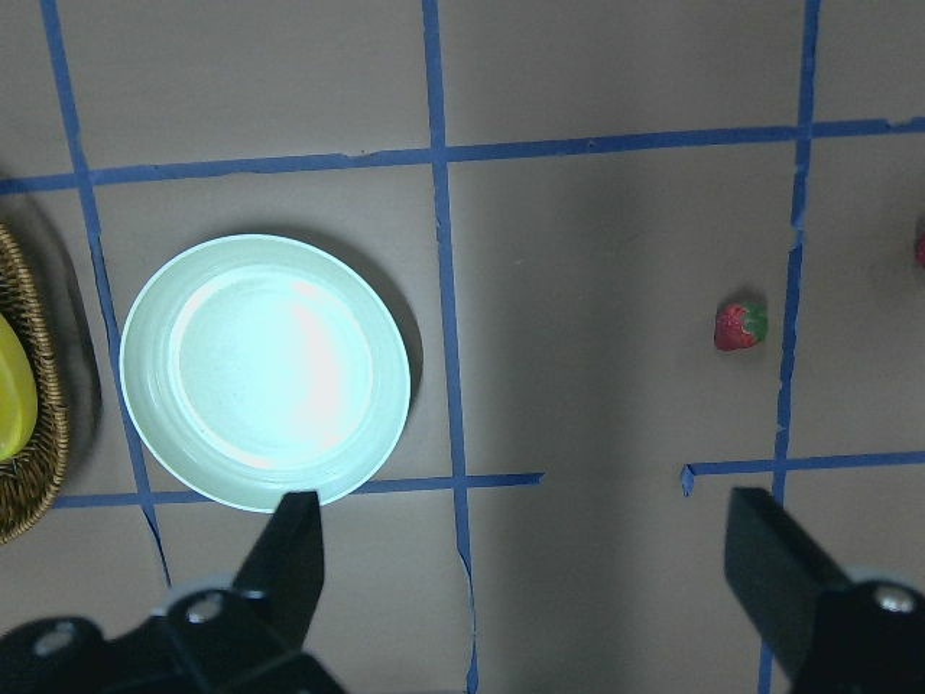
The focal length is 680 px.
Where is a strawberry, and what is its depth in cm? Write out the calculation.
Position in the image: (743, 318)
Endpoints: (716, 326), (766, 326)
Size in pixels = 766 - 716 = 50 px
Actual size ≈ 3.1 cm
Distance = focal length · actual size / size in pixels = 680 · 3.1 / 50 = 42.2 cm
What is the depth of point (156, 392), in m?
0.47
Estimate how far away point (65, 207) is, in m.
0.45
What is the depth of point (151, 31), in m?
0.42
